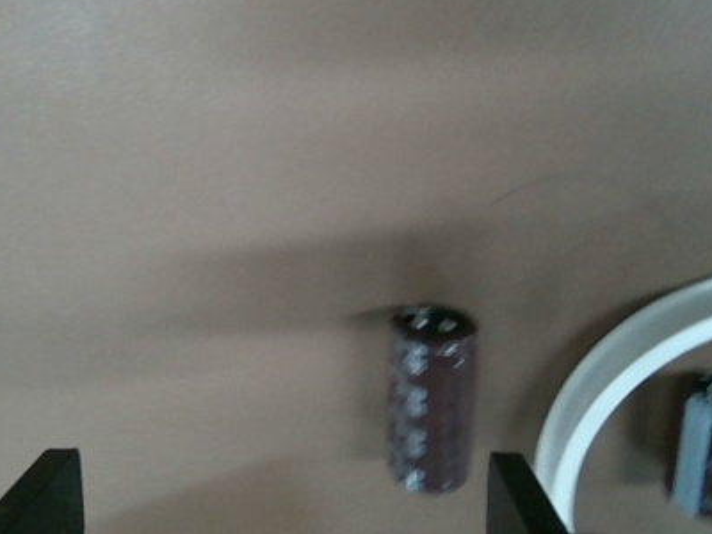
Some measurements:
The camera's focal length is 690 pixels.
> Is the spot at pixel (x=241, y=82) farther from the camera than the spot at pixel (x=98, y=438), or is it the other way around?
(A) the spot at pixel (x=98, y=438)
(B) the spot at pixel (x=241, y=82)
A
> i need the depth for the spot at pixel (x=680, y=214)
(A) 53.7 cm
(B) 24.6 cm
B
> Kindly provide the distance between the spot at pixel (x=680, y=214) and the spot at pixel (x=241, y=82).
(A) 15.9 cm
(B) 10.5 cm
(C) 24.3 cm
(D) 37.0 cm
A
